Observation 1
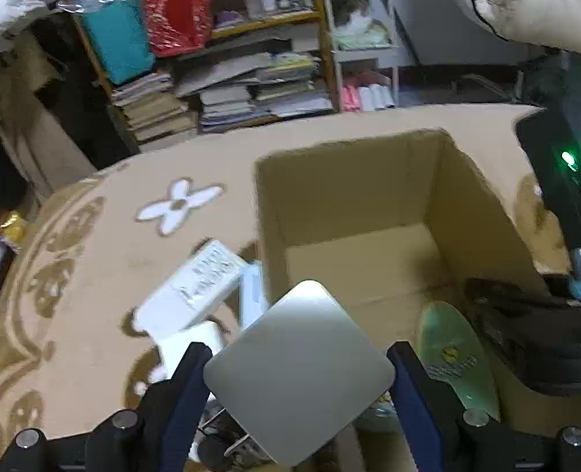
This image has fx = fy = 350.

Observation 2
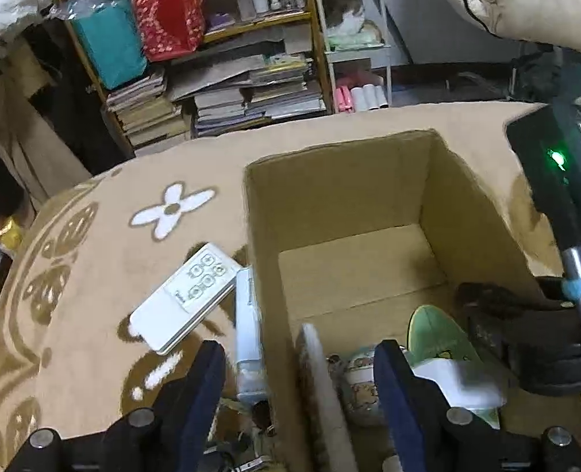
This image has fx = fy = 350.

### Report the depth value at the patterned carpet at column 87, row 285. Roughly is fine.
Looks like 352 millimetres.

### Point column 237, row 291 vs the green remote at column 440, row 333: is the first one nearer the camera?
no

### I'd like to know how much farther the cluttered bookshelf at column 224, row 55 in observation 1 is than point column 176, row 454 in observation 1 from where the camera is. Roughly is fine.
933 millimetres behind.

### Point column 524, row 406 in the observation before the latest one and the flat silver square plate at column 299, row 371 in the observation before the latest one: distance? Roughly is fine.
Around 174 millimetres, point to point.

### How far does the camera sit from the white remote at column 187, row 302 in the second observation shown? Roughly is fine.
296 millimetres.

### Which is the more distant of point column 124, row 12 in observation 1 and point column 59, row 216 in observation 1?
Point column 124, row 12 in observation 1 lies farther out.

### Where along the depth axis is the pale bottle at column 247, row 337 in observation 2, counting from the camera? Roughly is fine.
I'd say 262 millimetres.

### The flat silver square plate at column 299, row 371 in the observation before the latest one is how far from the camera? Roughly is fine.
About 104 millimetres from the camera.

